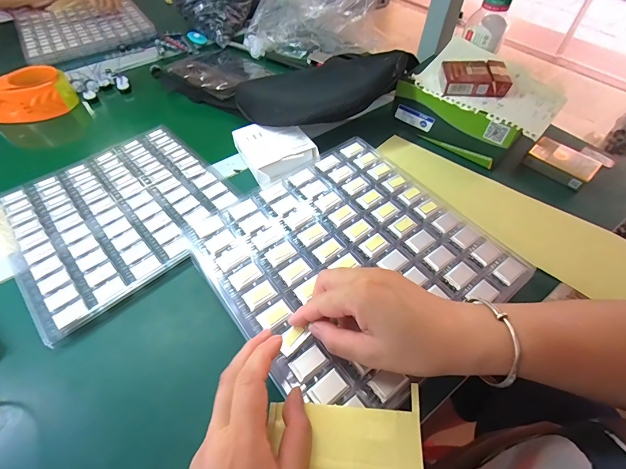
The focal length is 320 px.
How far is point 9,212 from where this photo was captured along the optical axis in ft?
1.42

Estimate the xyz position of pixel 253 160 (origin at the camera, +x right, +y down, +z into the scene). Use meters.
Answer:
(-0.088, -0.111, 0.484)

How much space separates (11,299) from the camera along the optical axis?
0.36 meters

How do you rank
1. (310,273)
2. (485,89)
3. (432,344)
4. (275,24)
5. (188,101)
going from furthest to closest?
(275,24)
(188,101)
(485,89)
(310,273)
(432,344)

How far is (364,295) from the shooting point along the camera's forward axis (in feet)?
0.76

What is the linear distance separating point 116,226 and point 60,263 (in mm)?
72

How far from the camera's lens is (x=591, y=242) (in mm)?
431

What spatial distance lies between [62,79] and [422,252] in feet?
2.30

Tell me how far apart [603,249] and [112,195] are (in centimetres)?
66.1

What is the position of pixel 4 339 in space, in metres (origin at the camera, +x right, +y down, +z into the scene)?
(-0.328, 0.112, 0.345)

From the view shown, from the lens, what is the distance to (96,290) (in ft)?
1.19

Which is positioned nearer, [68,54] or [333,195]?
[333,195]

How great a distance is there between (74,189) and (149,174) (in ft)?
0.34

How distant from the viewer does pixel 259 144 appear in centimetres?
49.3

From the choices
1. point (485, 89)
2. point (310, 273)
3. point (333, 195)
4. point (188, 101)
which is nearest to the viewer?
point (310, 273)

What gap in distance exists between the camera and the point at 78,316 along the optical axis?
34.7cm

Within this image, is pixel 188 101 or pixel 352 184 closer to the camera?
pixel 352 184

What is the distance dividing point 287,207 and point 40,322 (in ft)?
0.96

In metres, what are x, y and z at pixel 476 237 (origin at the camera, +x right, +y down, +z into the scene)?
(0.176, 0.003, 0.348)

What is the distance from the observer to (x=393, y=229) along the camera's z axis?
14.20 inches

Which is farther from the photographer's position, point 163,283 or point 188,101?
point 188,101

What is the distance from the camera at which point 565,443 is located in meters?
0.25

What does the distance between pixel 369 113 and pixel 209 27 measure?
44.2 cm
